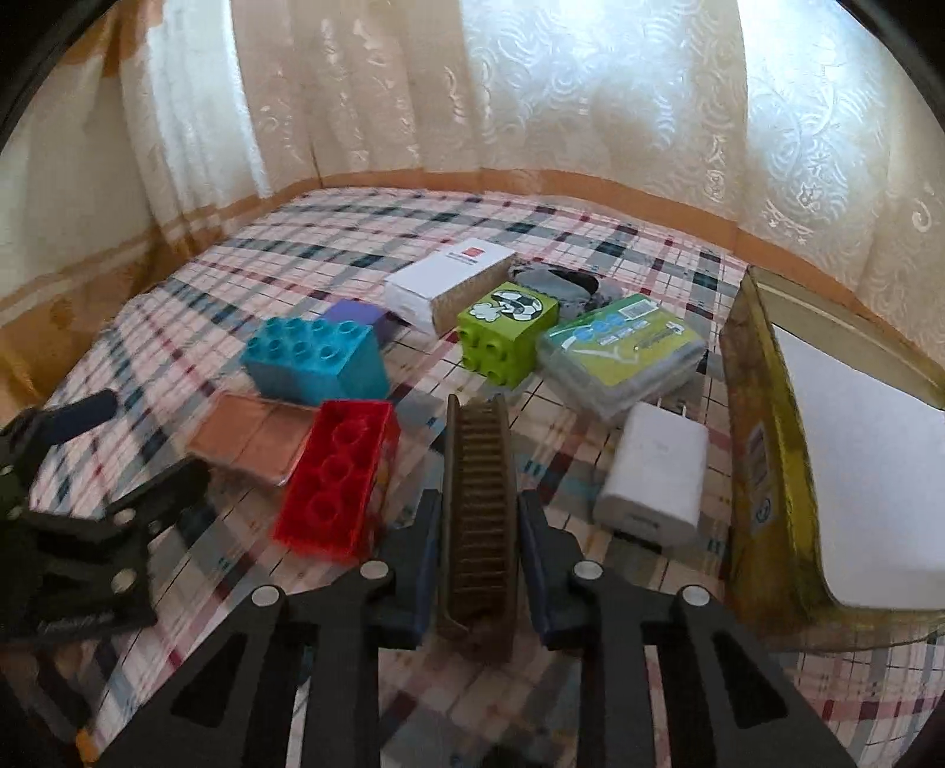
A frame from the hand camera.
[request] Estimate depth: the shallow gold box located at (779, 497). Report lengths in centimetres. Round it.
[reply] approx. 9 cm
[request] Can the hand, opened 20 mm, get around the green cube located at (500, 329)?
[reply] nope
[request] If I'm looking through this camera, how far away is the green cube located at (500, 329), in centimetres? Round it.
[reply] approx. 16 cm
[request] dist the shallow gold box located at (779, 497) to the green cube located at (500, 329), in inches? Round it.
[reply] approx. 5 in
